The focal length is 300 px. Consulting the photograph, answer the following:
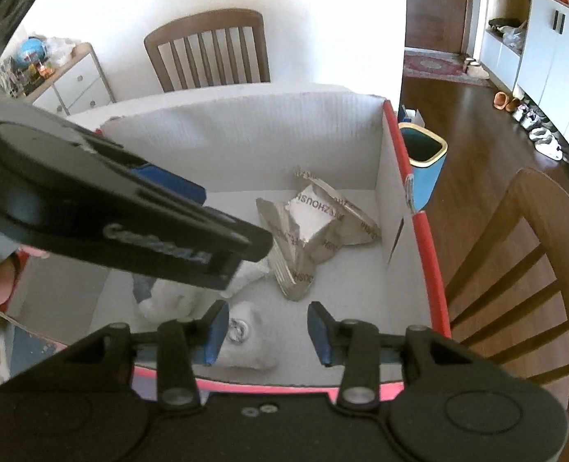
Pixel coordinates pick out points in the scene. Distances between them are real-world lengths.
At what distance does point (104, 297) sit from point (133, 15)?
120.6 cm

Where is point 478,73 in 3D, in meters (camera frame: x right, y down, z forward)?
(1.668, -1.341, 1.958)

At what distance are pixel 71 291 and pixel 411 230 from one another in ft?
0.904

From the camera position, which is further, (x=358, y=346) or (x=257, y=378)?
(x=257, y=378)

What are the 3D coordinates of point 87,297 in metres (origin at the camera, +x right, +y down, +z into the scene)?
(-0.188, 0.063, 0.244)

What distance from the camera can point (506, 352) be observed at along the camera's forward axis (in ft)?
1.098

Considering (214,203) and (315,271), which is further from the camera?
(214,203)

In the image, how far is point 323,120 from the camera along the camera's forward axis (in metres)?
0.250

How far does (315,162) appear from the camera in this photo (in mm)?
288

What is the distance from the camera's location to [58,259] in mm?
208

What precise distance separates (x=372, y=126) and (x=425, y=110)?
72.32 inches

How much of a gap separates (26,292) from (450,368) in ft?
0.861

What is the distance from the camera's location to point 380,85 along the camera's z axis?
114.1 cm

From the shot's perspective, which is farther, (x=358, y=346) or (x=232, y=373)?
(x=232, y=373)

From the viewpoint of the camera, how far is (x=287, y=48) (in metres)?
1.043

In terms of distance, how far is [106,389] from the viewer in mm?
51

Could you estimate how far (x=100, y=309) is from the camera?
0.255 m

